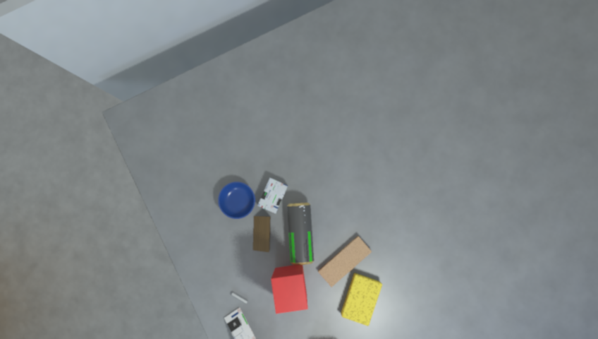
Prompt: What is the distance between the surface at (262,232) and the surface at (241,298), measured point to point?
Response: around 15.6 centimeters

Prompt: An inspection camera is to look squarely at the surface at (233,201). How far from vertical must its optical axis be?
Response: around 0 deg

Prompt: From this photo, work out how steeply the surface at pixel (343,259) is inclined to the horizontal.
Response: around 0 deg

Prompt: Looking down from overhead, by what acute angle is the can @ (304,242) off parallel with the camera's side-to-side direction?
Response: around 86 deg

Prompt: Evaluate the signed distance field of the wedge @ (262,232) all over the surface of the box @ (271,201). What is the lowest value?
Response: around 1.1 centimeters

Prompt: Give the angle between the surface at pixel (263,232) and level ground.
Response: around 44 deg

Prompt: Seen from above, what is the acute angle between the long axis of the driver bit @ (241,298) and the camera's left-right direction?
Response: around 30 deg

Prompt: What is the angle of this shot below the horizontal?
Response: around 87 deg

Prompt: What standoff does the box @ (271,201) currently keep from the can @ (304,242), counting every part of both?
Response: around 1.6 centimeters

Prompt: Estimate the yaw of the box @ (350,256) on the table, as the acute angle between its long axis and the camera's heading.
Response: around 53 deg

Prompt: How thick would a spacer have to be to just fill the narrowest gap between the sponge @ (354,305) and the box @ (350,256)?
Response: around 1.1 centimeters

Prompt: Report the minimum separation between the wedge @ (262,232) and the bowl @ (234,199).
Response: around 1.9 centimeters

